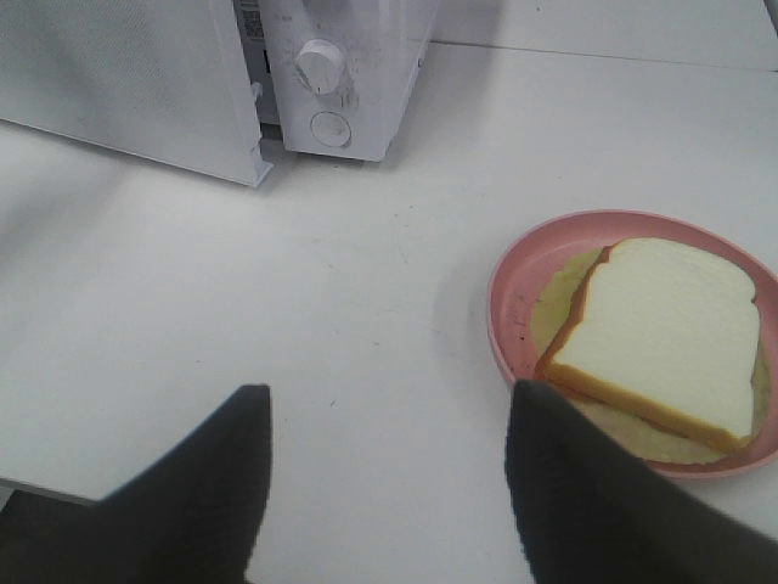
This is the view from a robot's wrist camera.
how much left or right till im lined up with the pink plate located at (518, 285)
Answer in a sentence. Seen from the wrist camera, the pink plate located at (518, 285) is offset from the fingertips by 10.2 centimeters to the right.
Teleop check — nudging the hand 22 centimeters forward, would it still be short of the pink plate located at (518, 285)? Yes.
